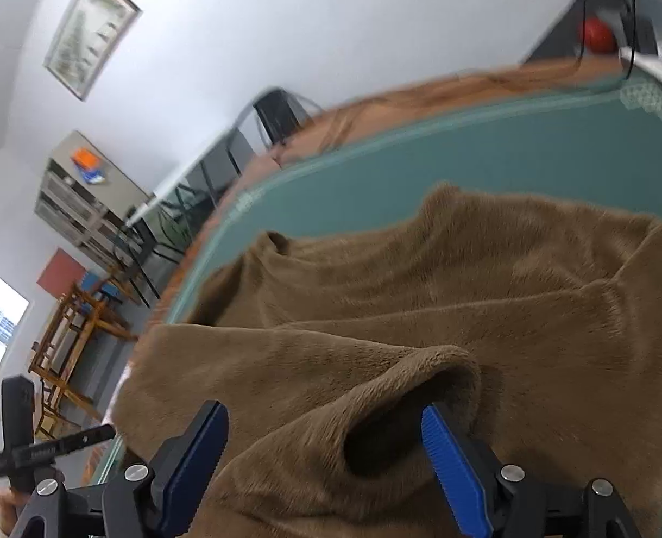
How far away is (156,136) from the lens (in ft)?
7.99

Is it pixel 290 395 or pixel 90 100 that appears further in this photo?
pixel 90 100

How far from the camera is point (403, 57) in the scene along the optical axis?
1.57m

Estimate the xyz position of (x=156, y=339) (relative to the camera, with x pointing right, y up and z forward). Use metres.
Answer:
(-0.202, -0.076, 0.345)

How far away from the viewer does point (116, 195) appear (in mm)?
2796

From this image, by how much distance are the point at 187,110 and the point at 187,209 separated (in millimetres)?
822

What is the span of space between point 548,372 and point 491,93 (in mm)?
423

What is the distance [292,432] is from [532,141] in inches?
13.65

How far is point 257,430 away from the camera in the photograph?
0.704ft

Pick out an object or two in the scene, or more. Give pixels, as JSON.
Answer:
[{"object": "sleeve cuff", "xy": [428, 386]}]

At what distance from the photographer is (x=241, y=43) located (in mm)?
1696

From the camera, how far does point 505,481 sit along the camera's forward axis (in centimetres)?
6.2

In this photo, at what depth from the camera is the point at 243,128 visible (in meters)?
2.21

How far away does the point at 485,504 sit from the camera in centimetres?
5.7

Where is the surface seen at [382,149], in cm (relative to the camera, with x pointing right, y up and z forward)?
(7.1, 16.7, 44.2)

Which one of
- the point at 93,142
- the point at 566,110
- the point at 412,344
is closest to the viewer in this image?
the point at 412,344

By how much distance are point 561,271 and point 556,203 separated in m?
0.05

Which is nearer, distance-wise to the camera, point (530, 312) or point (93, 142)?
point (530, 312)
